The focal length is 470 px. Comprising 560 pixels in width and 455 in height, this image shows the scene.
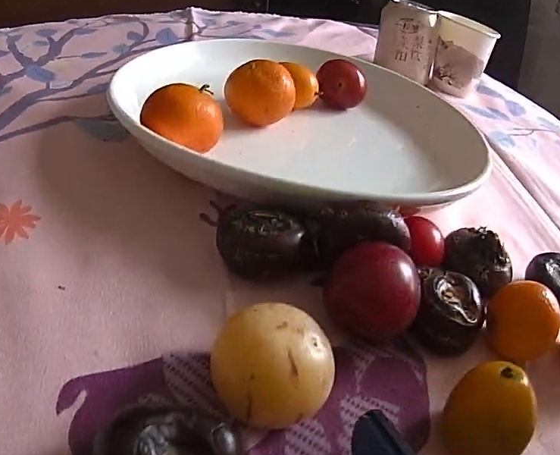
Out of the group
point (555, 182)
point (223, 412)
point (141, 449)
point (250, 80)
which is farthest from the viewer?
point (555, 182)

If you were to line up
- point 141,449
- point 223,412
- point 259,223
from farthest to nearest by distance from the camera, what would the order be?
point 259,223 > point 223,412 > point 141,449

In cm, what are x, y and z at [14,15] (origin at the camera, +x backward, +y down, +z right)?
(-91.9, -54.5, -60.3)

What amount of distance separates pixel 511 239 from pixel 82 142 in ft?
0.92

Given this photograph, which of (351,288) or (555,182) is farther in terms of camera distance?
(555,182)

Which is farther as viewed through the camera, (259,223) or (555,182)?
(555,182)

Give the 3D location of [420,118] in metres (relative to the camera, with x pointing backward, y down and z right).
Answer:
(-0.360, -0.088, 0.116)

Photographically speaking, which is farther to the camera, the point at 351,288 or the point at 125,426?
the point at 351,288

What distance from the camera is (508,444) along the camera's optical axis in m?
0.13

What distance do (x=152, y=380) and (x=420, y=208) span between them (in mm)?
148

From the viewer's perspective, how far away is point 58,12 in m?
0.97

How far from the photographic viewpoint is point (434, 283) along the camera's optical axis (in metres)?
0.19

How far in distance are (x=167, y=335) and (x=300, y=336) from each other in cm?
5.7

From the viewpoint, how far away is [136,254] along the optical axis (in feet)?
0.66

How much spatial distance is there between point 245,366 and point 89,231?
0.378 feet

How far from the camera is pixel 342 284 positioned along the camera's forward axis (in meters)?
0.17

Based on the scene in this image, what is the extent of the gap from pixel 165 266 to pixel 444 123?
25.0 centimetres

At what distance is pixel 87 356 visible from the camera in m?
0.15

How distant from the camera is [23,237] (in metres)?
0.20

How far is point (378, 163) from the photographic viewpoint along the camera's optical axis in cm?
30.1

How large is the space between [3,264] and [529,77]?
1786 millimetres

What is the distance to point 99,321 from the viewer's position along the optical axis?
169mm

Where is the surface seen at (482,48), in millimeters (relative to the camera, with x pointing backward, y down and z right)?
(-448, -194, 227)
